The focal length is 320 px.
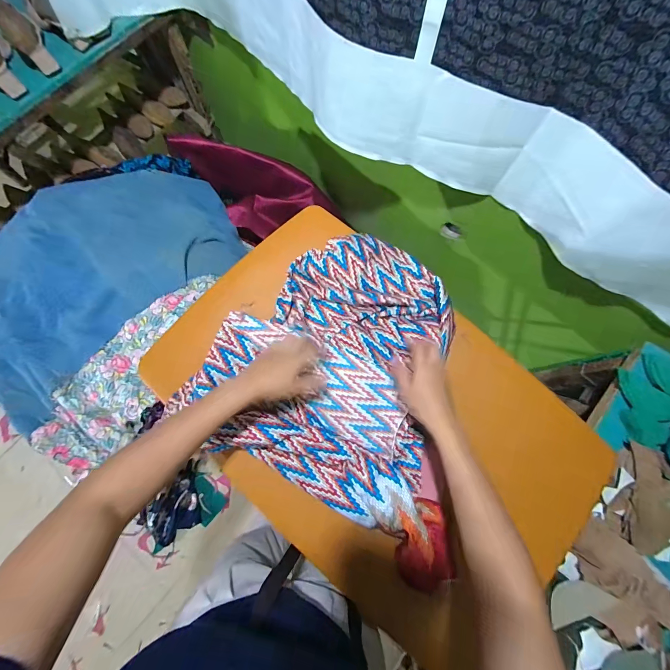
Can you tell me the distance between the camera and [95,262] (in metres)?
0.696

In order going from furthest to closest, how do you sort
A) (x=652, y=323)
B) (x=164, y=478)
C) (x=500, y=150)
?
(x=652, y=323), (x=500, y=150), (x=164, y=478)

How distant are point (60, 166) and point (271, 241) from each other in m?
1.149

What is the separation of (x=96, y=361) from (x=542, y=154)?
97.3 cm

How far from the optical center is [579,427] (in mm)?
577

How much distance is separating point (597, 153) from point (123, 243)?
3.081ft

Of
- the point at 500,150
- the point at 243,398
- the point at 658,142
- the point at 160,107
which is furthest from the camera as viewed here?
the point at 160,107

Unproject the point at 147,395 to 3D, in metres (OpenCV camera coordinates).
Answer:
(-0.385, 0.126, 0.666)

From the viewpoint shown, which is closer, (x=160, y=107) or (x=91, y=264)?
(x=91, y=264)

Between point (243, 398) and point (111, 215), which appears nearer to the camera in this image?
point (243, 398)

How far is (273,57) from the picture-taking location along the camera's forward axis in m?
0.821

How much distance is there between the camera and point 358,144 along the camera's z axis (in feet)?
2.485

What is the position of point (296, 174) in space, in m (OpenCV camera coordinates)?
(-0.139, -0.574, 1.154)

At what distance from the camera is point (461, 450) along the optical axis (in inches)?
15.97

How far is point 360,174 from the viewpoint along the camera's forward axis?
1058 mm

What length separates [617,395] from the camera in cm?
68.2

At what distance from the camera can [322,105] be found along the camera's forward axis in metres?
0.749

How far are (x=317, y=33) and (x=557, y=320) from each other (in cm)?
97.5

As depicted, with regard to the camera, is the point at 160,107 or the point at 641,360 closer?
the point at 641,360

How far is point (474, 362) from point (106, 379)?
77.7 centimetres

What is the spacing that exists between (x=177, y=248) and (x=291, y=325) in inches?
14.27

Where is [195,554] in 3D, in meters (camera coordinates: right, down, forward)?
(-0.500, 0.788, 1.161)

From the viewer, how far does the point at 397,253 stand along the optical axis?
0.636 meters
